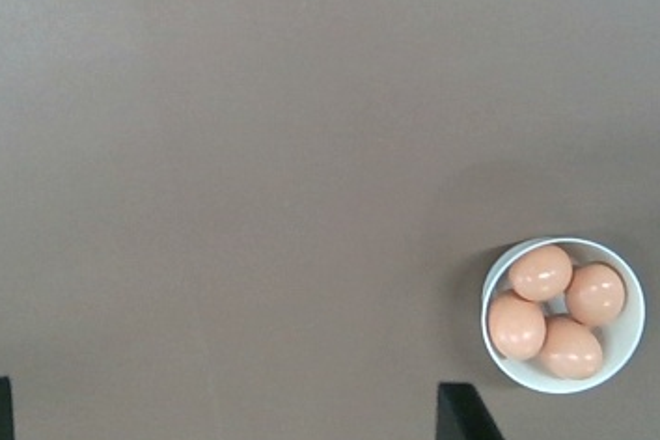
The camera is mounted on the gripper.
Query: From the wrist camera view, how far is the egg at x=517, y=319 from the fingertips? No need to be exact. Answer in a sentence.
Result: Measured from the fingertips, the egg at x=517, y=319 is 41 centimetres away.
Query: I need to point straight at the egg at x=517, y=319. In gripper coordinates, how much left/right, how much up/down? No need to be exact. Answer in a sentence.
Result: To line the gripper up with the egg at x=517, y=319 in its own frame, it should move 19 centimetres to the right and 11 centimetres down.
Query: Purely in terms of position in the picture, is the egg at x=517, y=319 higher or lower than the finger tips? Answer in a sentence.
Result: In the picture, the egg at x=517, y=319 appears higher than the finger tips.
